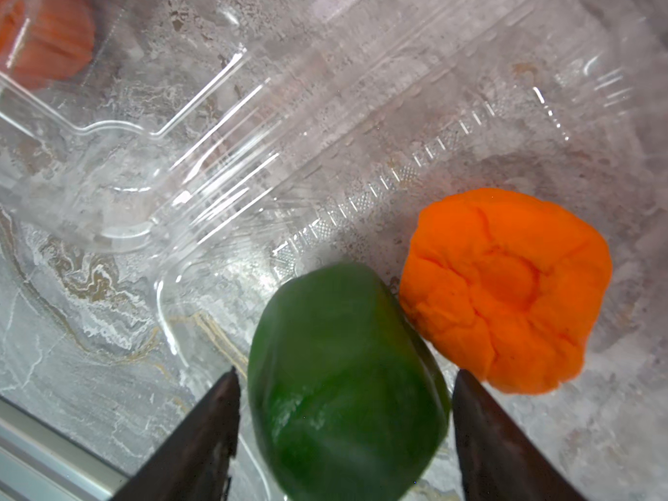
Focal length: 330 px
**Need to align with the bright orange located at <507, 271>: what's my horizontal and vertical correction?
A) 4.8 centimeters to the left / 2.8 centimeters down
B) 4.8 centimeters to the right / 2.8 centimeters up
C) 4.8 centimeters to the left / 2.8 centimeters up
D) 4.8 centimeters to the right / 2.8 centimeters down**
B

**To get the tool pointing straight at the green fruit located at <346, 382>, which way do I go and by how much?**
0.1 centimeters to the right / 0.8 centimeters up.

**how far is the bright orange located at <507, 271> in front of gripper along the direction its pointing**
1.6 centimeters.

